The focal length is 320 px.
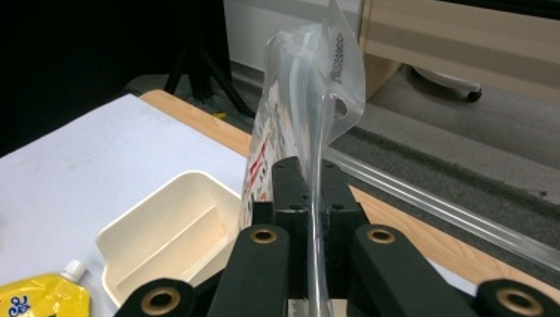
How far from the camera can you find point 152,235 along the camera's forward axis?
1.140 ft

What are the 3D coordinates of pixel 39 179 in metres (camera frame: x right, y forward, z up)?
(-0.367, 0.478, -0.032)

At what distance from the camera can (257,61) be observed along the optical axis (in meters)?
1.715

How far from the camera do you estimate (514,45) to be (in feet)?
3.402

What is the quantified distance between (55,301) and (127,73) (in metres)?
1.470

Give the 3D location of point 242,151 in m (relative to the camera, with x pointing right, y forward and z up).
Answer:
(-0.061, 0.529, 0.012)

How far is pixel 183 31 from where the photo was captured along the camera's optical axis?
146.2cm

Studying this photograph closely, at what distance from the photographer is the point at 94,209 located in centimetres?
43.4

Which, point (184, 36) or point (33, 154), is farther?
point (184, 36)

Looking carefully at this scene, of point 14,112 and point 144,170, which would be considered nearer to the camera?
point 144,170

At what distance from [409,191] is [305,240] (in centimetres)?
121.3

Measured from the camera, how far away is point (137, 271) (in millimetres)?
302

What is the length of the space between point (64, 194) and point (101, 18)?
1207 mm

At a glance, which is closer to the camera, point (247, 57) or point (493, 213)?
point (493, 213)

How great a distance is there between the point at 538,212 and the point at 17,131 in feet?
6.664

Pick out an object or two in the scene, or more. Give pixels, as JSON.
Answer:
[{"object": "film", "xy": [317, 97]}]

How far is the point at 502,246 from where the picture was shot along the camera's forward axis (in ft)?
3.408

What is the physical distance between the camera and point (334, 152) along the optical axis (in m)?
1.373
